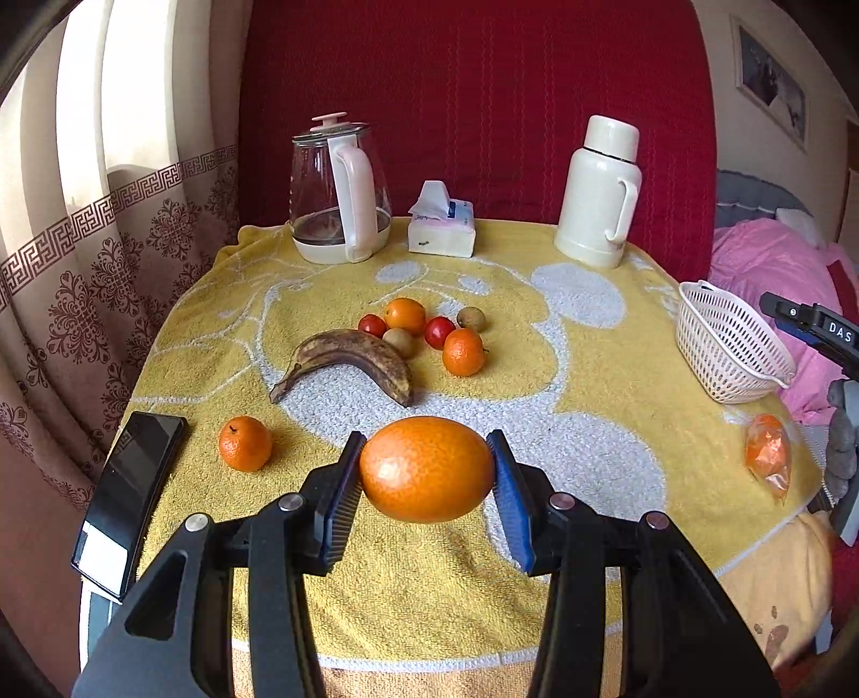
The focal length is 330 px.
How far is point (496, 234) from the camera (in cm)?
51.7
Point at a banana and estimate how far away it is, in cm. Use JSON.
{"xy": [353, 347], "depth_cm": 27.2}
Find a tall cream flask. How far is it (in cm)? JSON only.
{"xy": [604, 180], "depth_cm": 38.4}
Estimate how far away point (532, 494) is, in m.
0.079
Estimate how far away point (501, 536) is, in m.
0.179
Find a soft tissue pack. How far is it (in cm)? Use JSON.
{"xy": [443, 222], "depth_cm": 42.9}
